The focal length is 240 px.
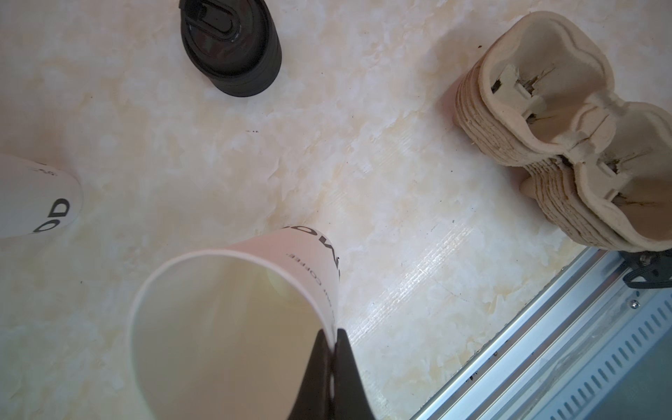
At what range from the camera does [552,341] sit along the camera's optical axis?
0.273m

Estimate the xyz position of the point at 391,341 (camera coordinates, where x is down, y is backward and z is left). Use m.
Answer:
(0.145, -0.267, -0.069)

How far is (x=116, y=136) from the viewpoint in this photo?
0.263 meters

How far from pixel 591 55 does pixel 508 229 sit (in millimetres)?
165

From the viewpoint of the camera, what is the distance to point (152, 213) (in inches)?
10.30

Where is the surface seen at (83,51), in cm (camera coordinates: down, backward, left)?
(-16.2, -26.4, 27.7)

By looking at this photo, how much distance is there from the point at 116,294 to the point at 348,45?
36.9 cm

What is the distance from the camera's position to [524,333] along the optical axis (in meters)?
0.272

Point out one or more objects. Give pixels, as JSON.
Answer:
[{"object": "lettered white paper cup", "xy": [233, 319]}]

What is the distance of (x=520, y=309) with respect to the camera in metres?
0.272

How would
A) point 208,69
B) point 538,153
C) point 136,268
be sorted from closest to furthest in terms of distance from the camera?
point 538,153, point 208,69, point 136,268

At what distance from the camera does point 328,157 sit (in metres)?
0.271

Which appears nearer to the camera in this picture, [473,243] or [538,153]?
[538,153]

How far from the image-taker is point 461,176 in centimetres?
27.5

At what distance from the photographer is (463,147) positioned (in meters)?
0.276

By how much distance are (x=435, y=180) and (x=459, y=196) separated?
3.4 cm

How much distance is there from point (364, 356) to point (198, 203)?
0.247 metres

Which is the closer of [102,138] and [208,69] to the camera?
[208,69]
